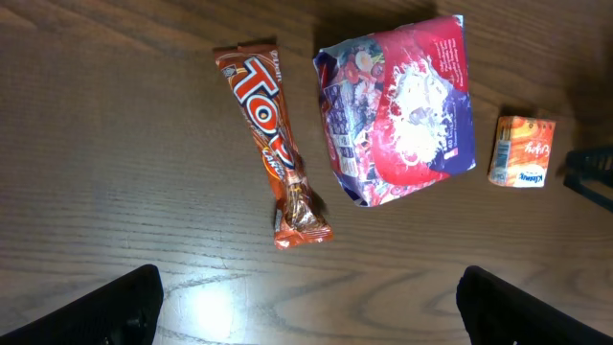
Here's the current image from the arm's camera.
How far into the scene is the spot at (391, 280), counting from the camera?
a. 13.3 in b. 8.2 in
a
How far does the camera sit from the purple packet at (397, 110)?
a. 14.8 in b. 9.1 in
b
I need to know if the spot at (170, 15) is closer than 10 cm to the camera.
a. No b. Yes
a
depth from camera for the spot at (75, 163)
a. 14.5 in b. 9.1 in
b
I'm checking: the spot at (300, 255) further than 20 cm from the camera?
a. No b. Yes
b
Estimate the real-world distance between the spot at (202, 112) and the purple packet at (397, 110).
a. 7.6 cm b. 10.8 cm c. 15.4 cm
c
